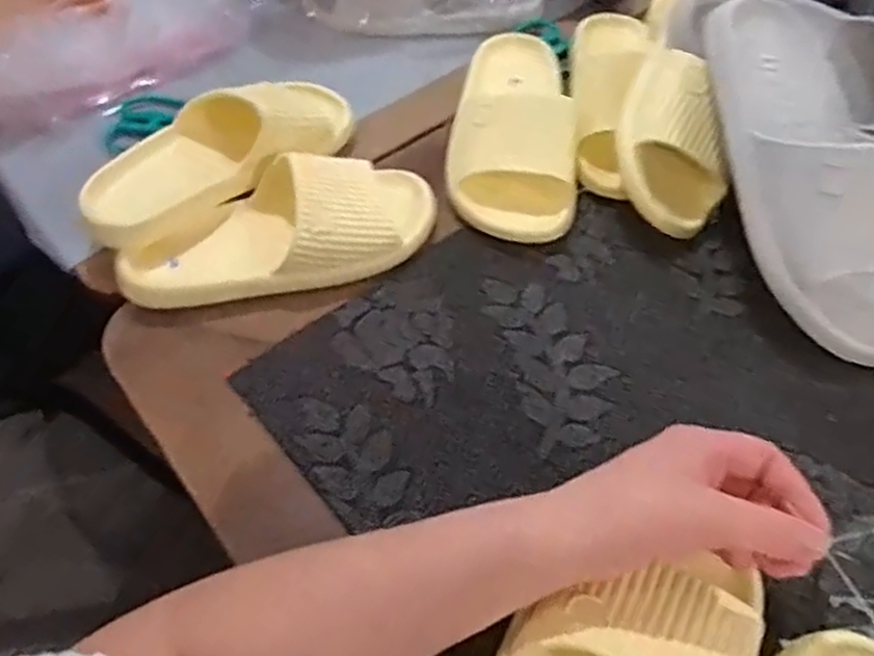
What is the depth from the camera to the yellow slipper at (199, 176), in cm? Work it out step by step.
Edges: (87, 226), (337, 93)
Real span across the line of sight ≈ 23.8 cm
Apparent span = √((337 − 87)² + (226 − 93)²) = 283 px
Focal length ≈ 740 px
Distance = focal length × real span / apparent span = 740 × 23.8 / 283 = 62.2 cm
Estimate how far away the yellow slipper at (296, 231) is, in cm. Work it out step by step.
Edges: (114, 255), (437, 208)
Real span across the line of sight ≈ 25.3 cm
Apparent span = √((437 − 114)² + (255 − 208)²) = 326 px
Distance = focal length × real span / apparent span = 740 × 25.3 / 326 = 57.4 cm
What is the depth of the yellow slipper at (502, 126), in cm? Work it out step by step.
Edges: (510, 33), (510, 242)
Real span across the line of sight ≈ 18.1 cm
Apparent span = 242 − 33 = 209 px
Distance = focal length × real span / apparent span = 740 × 18.1 / 209 = 64.1 cm
